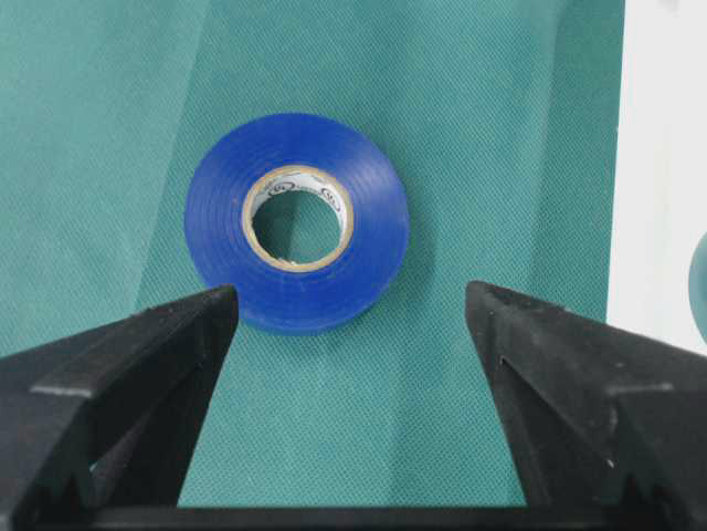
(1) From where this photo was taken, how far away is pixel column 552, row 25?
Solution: About 11.2 inches.
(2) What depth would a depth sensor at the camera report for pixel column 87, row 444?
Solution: It's 3.5 inches away.
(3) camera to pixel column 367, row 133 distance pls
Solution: Approximately 10.5 inches.
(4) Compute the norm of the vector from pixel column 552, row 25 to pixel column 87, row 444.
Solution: approx 10.1 inches
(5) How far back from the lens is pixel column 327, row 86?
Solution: Depth: 10.6 inches.
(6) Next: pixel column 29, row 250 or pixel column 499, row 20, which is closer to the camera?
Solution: Looks like pixel column 29, row 250.
